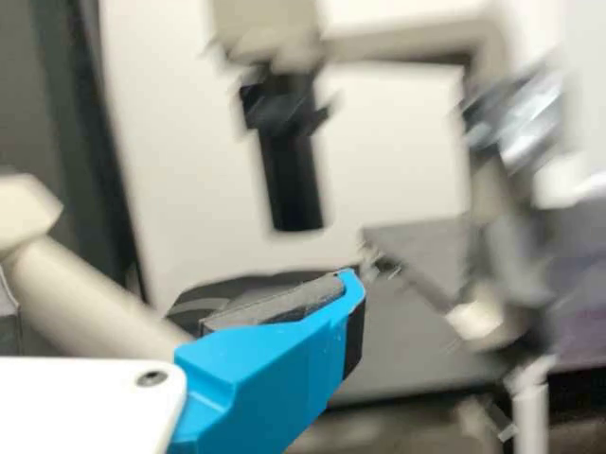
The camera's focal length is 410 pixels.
- foreground pick, the point at (154, 184) vs the point at (340, 52): point at (340, 52)
- foreground pick, the point at (198, 200) vs the point at (258, 57): point at (258, 57)
- distance from camera to the point at (589, 215) (inches): 10
